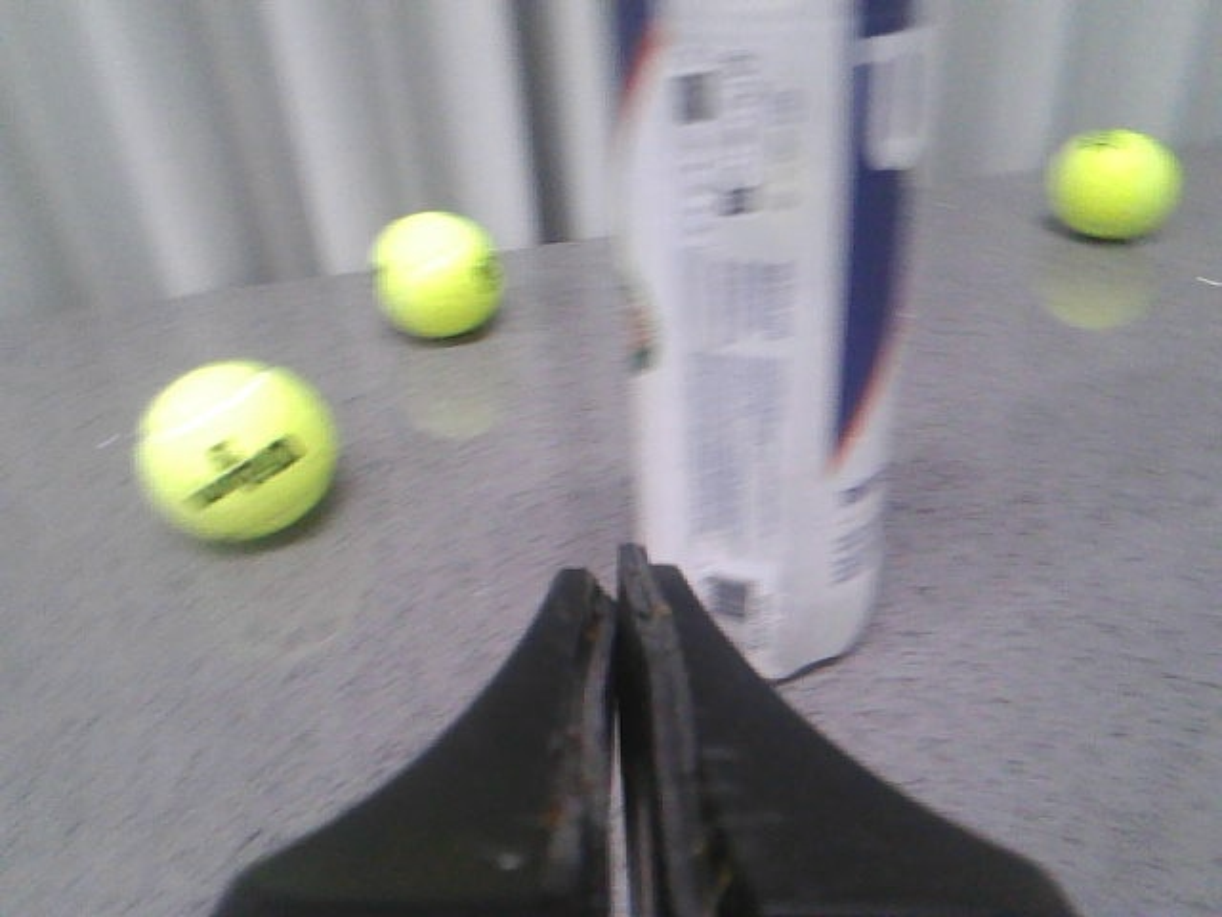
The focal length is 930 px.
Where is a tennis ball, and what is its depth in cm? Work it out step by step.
Position in the image: (235, 440)
Opposite edges: (196, 369), (276, 530)
Span in the image = sqrt((276 - 196)**2 + (530 - 369)**2) = 180 px
Real span ~ 6.7 cm
Distance from the camera = focal length * real span / span in the image = 930 * 6.7 / 180 = 34.6 cm
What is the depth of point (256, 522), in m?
0.351
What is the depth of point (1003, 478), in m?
0.378
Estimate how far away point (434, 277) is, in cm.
48.5
